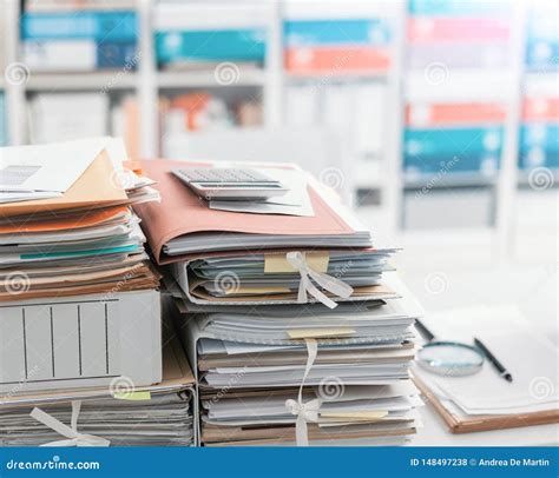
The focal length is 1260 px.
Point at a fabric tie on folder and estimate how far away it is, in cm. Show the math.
Location: (307, 406)
Edge pixels: (300, 445), (311, 339)
Size in pixels = √((311 − 300)² + (445 − 339)²) = 107 px
Real size ≈ 11.8 cm
Distance from the camera = focal length × real size ÷ size in pixels = 1260 × 11.8 ÷ 107 = 139.0 cm
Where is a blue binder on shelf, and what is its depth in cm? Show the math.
Location: (80, 26)
Edge pixels: (21, 26), (137, 26)
Size in pixels = 137 − 21 = 116 px
Real size ≈ 31.2 cm
Distance from the camera = focal length × real size ÷ size in pixels = 1260 × 31.2 ÷ 116 = 338.9 cm
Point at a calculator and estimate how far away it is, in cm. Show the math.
Location: (230, 184)
Edge pixels: (171, 171), (287, 190)
Size in pixels = √((287 − 171)² + (190 − 171)²) = 118 px
Real size ≈ 13.3 cm
Distance from the camera = focal length × real size ÷ size in pixels = 1260 × 13.3 ÷ 118 = 142.0 cm
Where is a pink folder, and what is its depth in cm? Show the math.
Location: (208, 220)
Edge pixels: (135, 206), (352, 230)
Size in pixels = √((352 − 135)² + (230 − 206)²) = 218 px
Real size ≈ 23.9 cm
Distance from the camera = focal length × real size ÷ size in pixels = 1260 × 23.9 ÷ 218 = 138.1 cm
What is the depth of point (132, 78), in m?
3.487
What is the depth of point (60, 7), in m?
3.368
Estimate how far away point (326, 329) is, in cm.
137.2
